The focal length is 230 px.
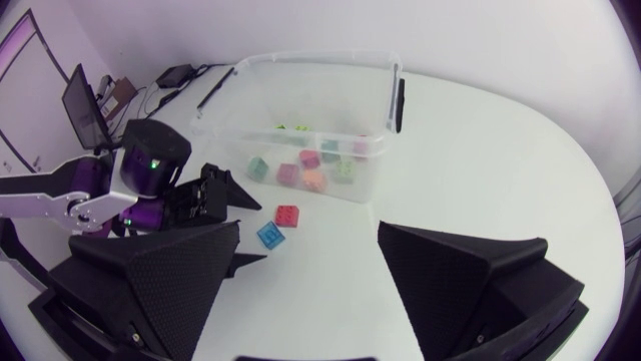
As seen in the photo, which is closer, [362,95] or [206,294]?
[206,294]

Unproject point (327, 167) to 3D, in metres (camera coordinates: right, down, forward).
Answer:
(0.019, -0.001, 0.284)

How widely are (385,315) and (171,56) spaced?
1.356 meters

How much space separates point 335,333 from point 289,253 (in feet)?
0.469

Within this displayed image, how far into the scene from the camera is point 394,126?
0.720 ft

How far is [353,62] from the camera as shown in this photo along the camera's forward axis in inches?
12.04

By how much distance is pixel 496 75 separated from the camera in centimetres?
39.3

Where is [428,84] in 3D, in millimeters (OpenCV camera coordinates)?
(288, -208, 483)

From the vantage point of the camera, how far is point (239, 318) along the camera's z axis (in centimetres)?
28.8

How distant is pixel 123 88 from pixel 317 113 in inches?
86.96

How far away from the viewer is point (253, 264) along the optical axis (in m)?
0.339

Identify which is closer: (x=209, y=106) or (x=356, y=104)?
(x=209, y=106)

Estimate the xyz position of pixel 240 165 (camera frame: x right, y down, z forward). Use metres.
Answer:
(-0.119, -0.005, 0.371)

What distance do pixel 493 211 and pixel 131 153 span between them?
0.483 metres

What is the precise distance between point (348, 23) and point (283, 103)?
0.300m

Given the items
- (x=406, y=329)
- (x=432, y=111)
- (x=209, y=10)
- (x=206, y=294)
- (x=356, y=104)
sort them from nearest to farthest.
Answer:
(x=206, y=294) → (x=406, y=329) → (x=356, y=104) → (x=432, y=111) → (x=209, y=10)

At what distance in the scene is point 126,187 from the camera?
0.545 ft

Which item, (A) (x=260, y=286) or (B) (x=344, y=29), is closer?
(A) (x=260, y=286)

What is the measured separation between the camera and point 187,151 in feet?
0.620

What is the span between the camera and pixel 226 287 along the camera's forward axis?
323 millimetres

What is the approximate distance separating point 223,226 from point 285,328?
276 millimetres

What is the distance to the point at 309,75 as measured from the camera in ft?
1.165

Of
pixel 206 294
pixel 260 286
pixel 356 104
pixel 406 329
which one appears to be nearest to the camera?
pixel 206 294
